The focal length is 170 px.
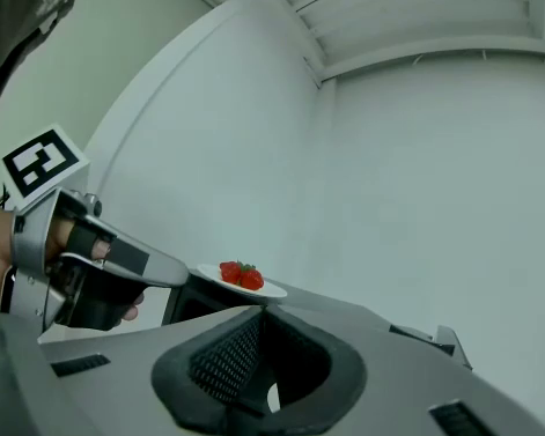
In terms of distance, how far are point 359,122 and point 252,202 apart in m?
0.910

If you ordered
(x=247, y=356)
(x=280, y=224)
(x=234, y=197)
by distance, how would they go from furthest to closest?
(x=280, y=224), (x=234, y=197), (x=247, y=356)

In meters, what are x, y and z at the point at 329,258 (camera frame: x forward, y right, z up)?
(0.882, 0.299, -0.213)

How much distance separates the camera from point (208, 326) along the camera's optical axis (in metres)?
0.077

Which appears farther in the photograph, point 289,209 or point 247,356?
point 289,209

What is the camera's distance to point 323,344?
0.206 feet

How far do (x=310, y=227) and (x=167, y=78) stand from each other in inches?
38.71

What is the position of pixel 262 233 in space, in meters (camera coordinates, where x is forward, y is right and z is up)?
(0.867, -0.052, -0.076)

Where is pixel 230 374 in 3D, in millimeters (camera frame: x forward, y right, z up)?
(70, -21, -81)

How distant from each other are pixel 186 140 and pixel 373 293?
3.293 ft

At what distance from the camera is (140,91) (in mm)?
440

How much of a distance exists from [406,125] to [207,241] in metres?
1.225

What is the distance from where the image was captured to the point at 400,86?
2.878 feet

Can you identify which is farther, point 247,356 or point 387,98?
point 387,98

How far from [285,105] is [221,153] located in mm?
530

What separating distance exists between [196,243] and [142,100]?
22.18 inches

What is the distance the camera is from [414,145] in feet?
2.460

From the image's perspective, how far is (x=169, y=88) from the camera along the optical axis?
50.5 cm

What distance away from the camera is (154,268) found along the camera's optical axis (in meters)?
0.125

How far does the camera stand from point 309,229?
3.268ft

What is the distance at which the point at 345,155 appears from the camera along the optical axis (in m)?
1.016

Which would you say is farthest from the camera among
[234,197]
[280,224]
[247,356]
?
[280,224]

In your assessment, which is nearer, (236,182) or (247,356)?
(247,356)
